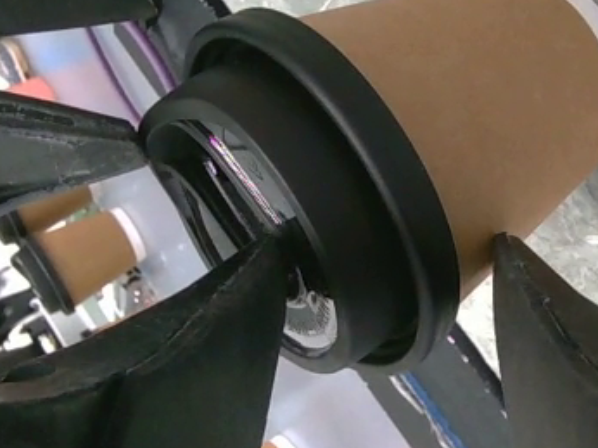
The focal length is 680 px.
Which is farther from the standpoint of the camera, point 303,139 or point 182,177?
point 182,177

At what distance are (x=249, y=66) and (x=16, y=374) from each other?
2.91 inches

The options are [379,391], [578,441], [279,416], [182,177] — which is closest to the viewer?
[578,441]

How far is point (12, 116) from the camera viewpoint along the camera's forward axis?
139mm

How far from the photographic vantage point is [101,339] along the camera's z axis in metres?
0.10

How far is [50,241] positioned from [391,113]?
0.64 m

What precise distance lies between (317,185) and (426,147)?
0.071ft

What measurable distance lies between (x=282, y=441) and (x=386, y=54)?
56.5cm

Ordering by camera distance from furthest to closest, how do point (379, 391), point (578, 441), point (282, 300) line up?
point (379, 391), point (282, 300), point (578, 441)

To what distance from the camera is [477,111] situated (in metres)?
0.13

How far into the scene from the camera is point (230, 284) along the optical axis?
0.11 m

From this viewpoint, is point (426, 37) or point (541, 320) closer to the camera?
point (541, 320)

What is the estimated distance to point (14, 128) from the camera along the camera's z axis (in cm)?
13.9

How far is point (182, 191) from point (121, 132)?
0.02 m

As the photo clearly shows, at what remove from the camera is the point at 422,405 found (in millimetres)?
367

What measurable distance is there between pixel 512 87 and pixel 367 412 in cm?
34.0

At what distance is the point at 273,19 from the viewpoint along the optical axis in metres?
0.13

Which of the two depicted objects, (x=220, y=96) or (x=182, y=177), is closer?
(x=220, y=96)

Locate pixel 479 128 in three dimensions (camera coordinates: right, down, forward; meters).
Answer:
(0.036, -0.019, 0.132)

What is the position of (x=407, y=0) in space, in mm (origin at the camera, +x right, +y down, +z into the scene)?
(24, -51, 149)

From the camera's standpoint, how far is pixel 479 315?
0.950ft

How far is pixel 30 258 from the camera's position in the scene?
0.70m

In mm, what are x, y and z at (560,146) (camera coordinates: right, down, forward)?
(60, -18, 149)
